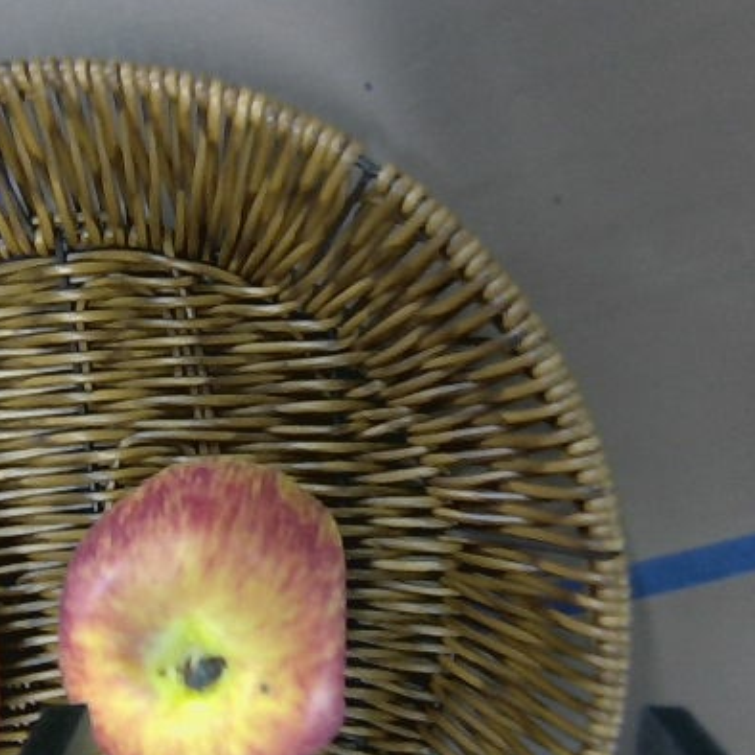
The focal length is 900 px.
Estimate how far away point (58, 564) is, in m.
0.25
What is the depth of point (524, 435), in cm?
21.6
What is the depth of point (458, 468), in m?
0.23
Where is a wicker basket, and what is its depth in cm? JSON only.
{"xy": [8, 290], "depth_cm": 23.4}
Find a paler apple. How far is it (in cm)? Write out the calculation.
Pixel: (204, 596)
Edges: (60, 629), (345, 629)
Apparent size = 345 - 60 = 285 px
True size ≈ 6.0 cm
Depth = focal length * true size / apparent size = 900 * 6.0 / 285 = 18.9 cm
